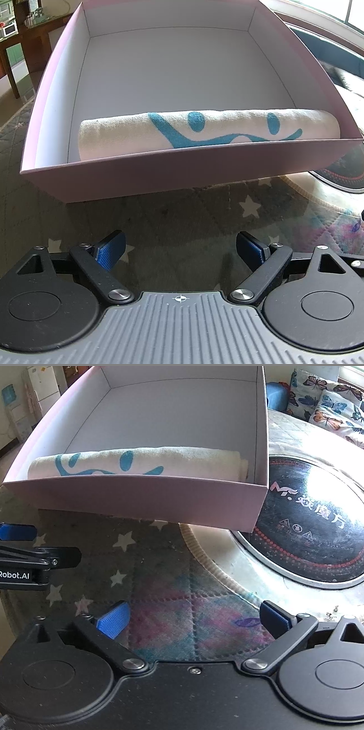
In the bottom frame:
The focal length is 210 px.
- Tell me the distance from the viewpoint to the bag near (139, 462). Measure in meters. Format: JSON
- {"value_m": 0.163}
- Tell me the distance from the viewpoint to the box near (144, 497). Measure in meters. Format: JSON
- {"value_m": 0.175}
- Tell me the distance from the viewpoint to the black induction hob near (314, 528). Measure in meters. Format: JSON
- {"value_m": 0.206}
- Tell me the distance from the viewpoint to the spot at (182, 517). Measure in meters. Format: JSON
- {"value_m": 0.197}
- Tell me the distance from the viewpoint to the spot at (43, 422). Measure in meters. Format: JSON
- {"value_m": 0.222}
